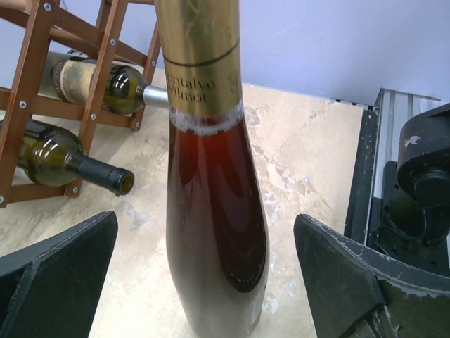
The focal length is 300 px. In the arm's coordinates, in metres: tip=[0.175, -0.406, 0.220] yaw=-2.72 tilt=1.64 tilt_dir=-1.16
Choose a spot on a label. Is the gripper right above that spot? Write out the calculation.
Label: pixel (204, 89)
Going straight down, the gripper lands at: (207, 234)
Gap right in the image ≈ 0.006 m
Gap up in the image ≈ 0.009 m
Image right, in the arm's axes = (cos(yaw), sin(yaw)) = (cos(-2.72), sin(-2.72)) = (-0.912, -0.409)
Image up, in the arm's axes = (-sin(yaw), cos(yaw)) = (0.409, -0.912)
Move = gap right × image right + gap up × image up = 0.006 × (-0.912, -0.409) + 0.009 × (0.409, -0.912) = (-0.002, -0.011) m
New position = tip + move = (0.175, -0.406) + (-0.002, -0.011) = (0.173, -0.417) m
Distance to move = √((-0.002)² + (-0.011)²) = 0.011 m
Lined up (within 0.02 m)? 0.011 < 0.02, so yes
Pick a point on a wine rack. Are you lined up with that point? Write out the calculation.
Wine rack: pixel (50, 24)
Going straight down, the gripper lands at: (207, 234)
Gap right in the image ≈ -0.173 m
Gap up in the image ≈ 0.251 m
Image right, in the arm's axes = (cos(yaw), sin(yaw)) = (cos(-2.72), sin(-2.72)) = (-0.912, -0.409)
Image up, in the arm's axes = (-sin(yaw), cos(yaw)) = (0.409, -0.912)
Move = gap right × image right + gap up × image up = -0.173 × (-0.912, -0.409) + 0.251 × (0.409, -0.912) = (0.260, -0.158) m
New position = tip + move = (0.175, -0.406) + (0.260, -0.158) = (0.435, -0.564) m
Distance to move = √(0.260² + (-0.158)²) = 0.304 m
Lined up (within 0.02 m)? 0.304 ≥ 0.02, so no
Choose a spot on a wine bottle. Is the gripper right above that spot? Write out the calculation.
Wine bottle: pixel (67, 74)
Going straight down, the gripper lands at: (207, 234)
Gap right in the image ≈ -0.228 m
Gap up in the image ≈ 0.338 m
Image right, in the arm's axes = (cos(yaw), sin(yaw)) = (cos(-2.72), sin(-2.72)) = (-0.912, -0.409)
Image up, in the arm's axes = (-sin(yaw), cos(yaw)) = (0.409, -0.912)
Move = gap right × image right + gap up × image up = -0.228 × (-0.912, -0.409) + 0.338 × (0.409, -0.912) = (0.346, -0.215) m
New position = tip + move = (0.175, -0.406) + (0.346, -0.215) = (0.521, -0.621) m
Distance to move = √(0.346² + (-0.215)²) = 0.407 m
Lined up (within 0.02 m)? 0.407 ≥ 0.02, so no
